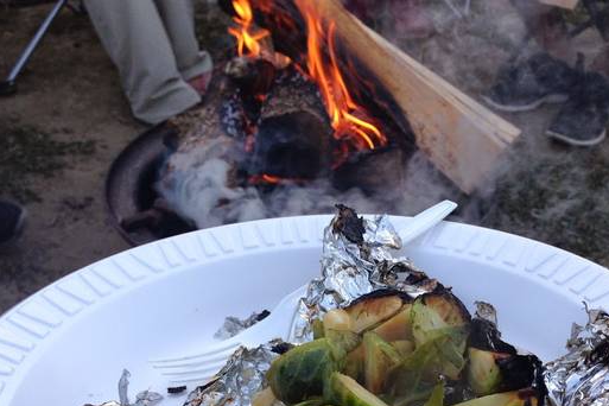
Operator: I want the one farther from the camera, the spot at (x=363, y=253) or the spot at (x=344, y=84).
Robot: The spot at (x=344, y=84)
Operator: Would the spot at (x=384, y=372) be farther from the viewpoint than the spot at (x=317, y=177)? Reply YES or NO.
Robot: NO
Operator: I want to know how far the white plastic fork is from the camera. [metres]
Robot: 0.462 metres
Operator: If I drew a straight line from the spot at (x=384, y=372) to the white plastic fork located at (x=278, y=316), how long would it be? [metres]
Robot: 0.063 metres
